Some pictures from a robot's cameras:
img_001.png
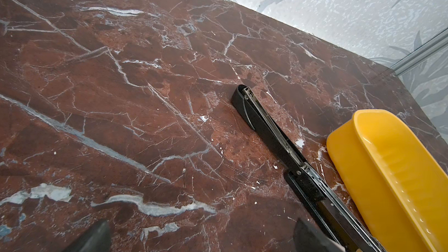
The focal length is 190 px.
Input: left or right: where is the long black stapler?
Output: right
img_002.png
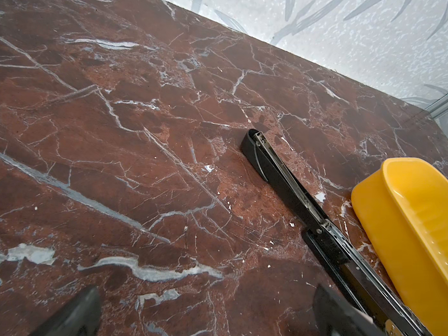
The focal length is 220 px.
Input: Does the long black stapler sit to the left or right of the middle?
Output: right
